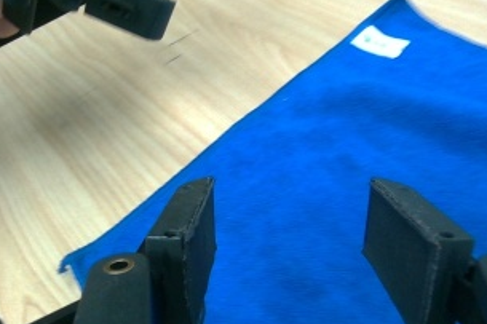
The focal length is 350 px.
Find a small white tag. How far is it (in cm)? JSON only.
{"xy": [371, 42], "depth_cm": 25.7}
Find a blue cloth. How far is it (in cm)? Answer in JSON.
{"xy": [444, 120], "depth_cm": 19.9}
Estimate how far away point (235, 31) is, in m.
0.300
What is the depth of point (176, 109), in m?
0.252
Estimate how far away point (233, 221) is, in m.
0.191
